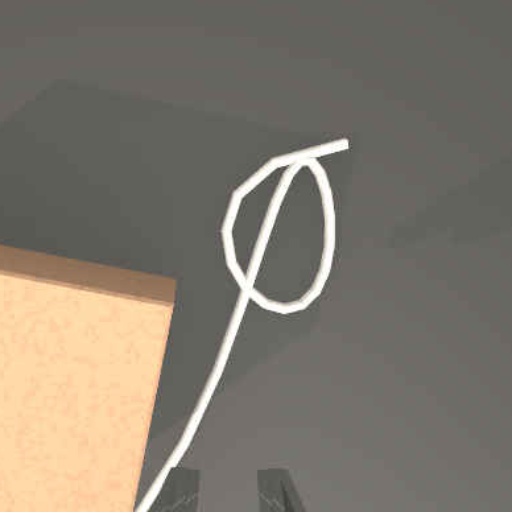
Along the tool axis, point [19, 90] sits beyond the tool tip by 7 cm.
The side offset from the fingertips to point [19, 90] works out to 6 cm to the left.
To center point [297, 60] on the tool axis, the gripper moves 2 cm to the right and 7 cm up.
